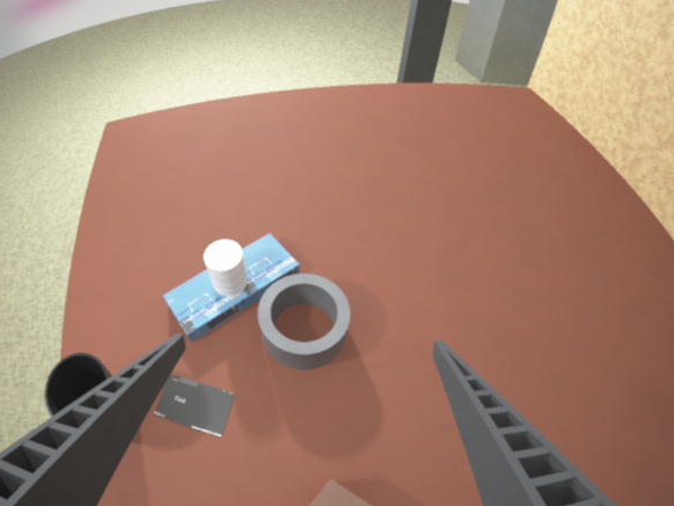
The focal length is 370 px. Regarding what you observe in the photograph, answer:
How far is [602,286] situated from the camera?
1.752ft

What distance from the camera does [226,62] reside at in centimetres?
228.5

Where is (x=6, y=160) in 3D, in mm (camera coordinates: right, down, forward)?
(-1965, -560, 1569)

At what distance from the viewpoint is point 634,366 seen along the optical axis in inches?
17.34

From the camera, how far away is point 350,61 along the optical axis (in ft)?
7.823

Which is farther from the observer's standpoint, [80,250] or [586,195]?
[586,195]

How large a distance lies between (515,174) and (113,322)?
2.479ft

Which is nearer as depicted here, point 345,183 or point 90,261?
point 90,261

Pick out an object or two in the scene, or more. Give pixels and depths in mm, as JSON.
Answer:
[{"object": "box", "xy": [217, 308], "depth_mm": 437}, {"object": "cylinder", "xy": [226, 267], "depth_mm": 409}, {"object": "card", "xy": [195, 404], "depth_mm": 381}]

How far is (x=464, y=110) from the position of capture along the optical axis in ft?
2.753

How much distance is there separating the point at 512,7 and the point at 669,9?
187.6 cm

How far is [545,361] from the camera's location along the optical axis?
44.6cm

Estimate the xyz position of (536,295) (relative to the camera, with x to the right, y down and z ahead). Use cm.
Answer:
(30.3, 6.4, 51.2)

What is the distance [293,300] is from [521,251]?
1.236 feet

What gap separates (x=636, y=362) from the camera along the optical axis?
445 mm

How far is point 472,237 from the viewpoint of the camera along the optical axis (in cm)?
57.4

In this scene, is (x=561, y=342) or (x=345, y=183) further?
(x=345, y=183)

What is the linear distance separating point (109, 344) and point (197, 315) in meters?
0.133
